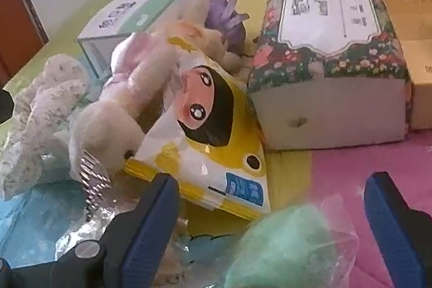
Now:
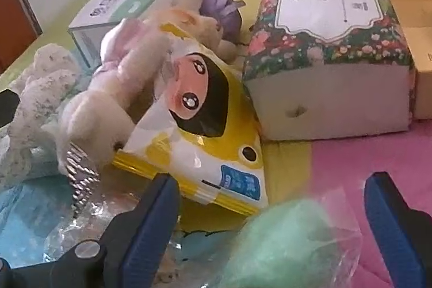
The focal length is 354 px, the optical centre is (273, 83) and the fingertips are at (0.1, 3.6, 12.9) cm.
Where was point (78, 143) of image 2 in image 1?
[91, 151]
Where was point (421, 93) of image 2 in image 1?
[417, 104]
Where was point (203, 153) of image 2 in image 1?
[209, 161]
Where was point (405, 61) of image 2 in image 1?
[401, 74]
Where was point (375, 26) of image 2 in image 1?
[373, 41]
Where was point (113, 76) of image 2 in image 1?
[123, 88]
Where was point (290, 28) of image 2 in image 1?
[292, 43]
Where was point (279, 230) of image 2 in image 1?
[280, 233]
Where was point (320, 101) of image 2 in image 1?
[320, 112]
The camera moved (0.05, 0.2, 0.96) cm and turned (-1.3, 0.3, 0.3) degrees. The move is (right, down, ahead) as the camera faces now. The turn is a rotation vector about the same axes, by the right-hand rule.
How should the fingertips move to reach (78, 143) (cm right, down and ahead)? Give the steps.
Same point in image 1: (91, 151)
Lens distortion: too large to triangulate
Depth by eye ~ 13.2 cm
Right of the camera ~ -8.3 cm
Down from the camera ~ 2.5 cm
From the fingertips = (right, down, depth) - fingertips = (-8.3, 2.5, 13.2) - (0.1, 3.6, 12.9) = (-8.4, -1.1, 0.3) cm
Would the fingertips close on that exact spot? no
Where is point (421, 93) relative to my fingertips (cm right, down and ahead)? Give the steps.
Same point in image 1: (417, 104)
Lens distortion: too large to triangulate
Depth by eye ~ 17.6 cm
Right of the camera ~ 7.8 cm
Down from the camera ~ 0.5 cm
From the fingertips = (right, down, depth) - fingertips = (7.8, 0.5, 17.6) - (0.1, 3.6, 12.9) = (7.7, -3.1, 4.7) cm
Would the fingertips close on that exact spot? no
